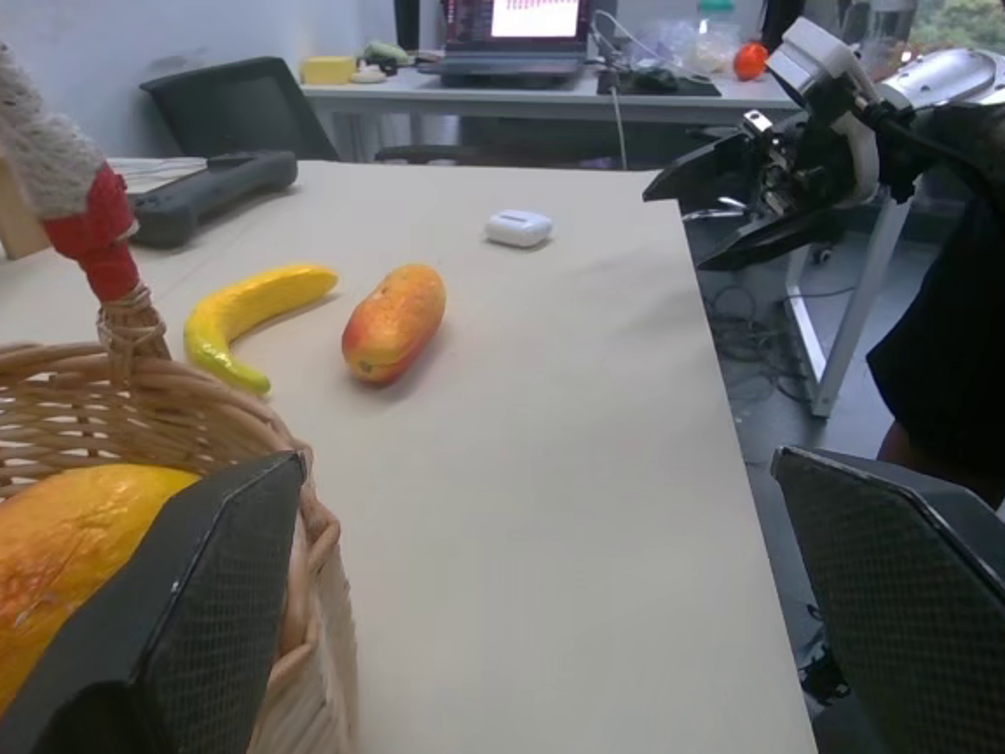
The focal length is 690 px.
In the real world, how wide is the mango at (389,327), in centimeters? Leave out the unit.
4.3
